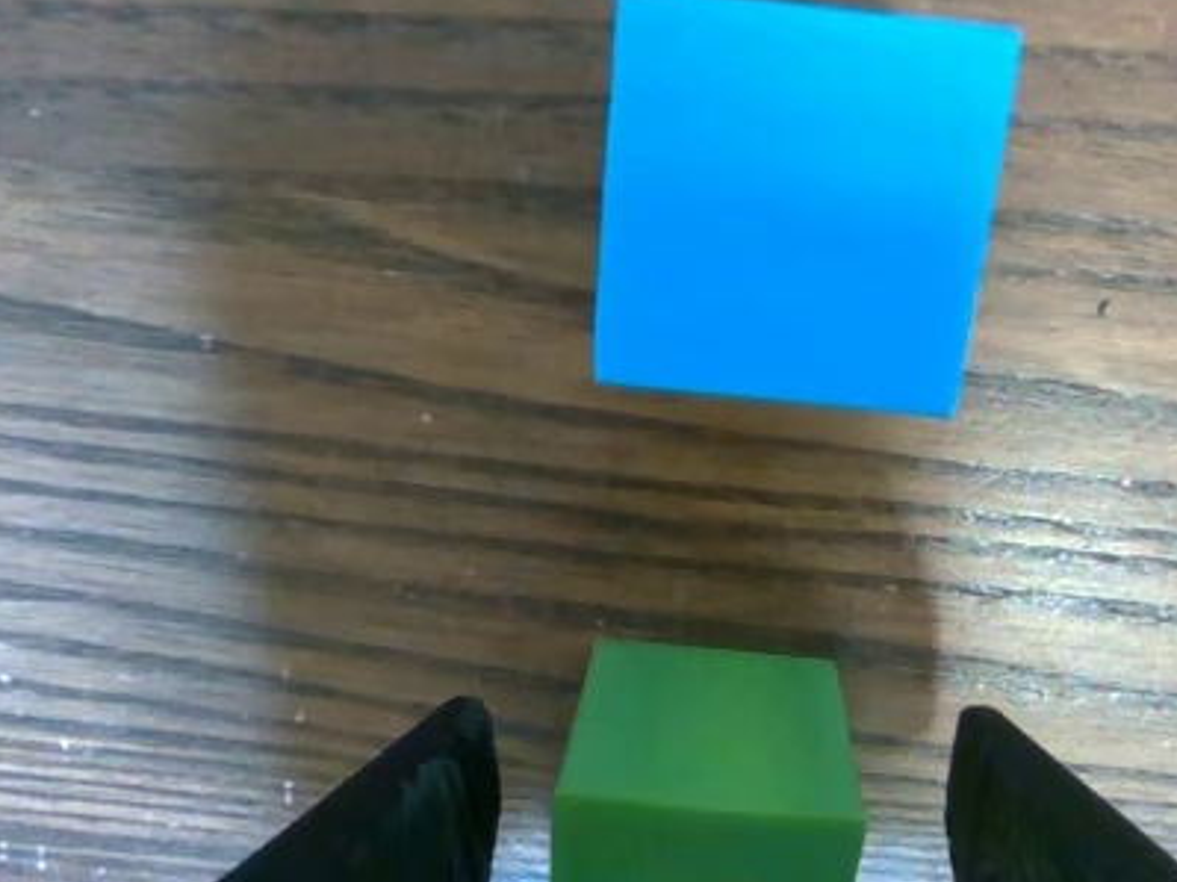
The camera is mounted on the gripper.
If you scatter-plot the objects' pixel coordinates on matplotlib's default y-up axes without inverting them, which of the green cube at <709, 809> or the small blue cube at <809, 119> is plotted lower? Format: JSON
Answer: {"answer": "the small blue cube"}
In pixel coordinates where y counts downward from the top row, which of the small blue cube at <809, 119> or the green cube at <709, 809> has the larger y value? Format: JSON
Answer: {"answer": "the green cube"}
